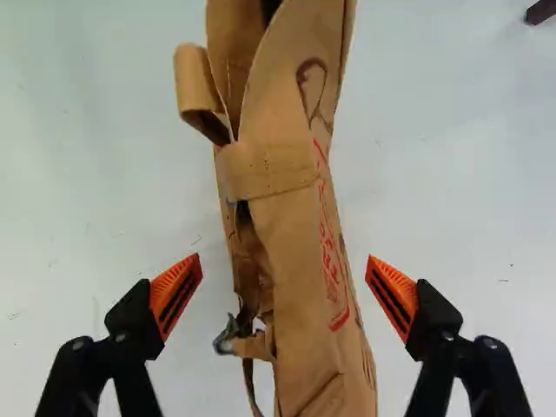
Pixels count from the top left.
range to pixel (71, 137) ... 31.1cm
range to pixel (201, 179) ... 34.3cm
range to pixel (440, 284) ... 42.0cm
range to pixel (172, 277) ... 14.1cm
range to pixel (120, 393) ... 8.1cm
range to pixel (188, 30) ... 33.3cm
